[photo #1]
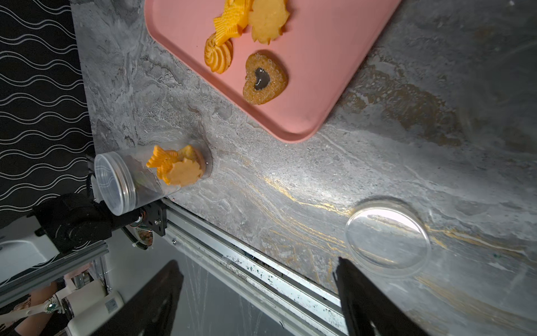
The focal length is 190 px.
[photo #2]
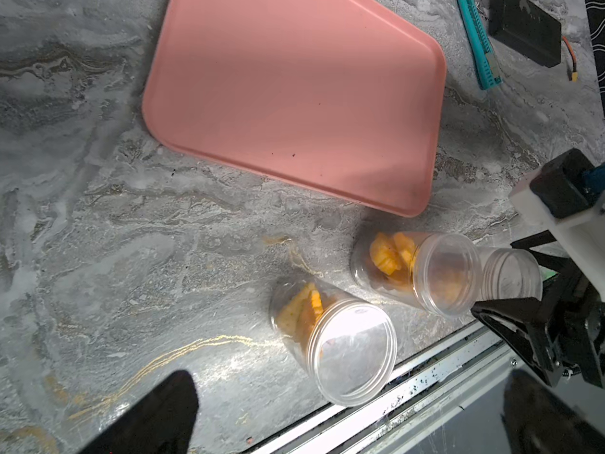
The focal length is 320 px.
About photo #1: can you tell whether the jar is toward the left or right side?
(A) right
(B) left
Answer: B
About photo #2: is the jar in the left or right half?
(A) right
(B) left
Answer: A
